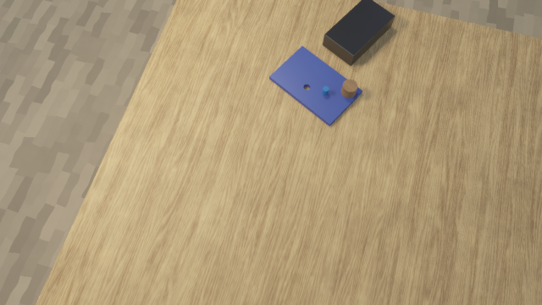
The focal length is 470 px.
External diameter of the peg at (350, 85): 3.4 centimetres
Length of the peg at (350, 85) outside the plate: 2.8 centimetres
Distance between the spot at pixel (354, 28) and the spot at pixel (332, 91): 16.8 centimetres
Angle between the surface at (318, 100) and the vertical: 90°
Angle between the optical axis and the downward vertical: 23°
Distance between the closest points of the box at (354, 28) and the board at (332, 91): 3.9 centimetres
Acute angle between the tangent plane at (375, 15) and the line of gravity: 90°
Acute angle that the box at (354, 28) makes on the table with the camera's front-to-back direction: 43°
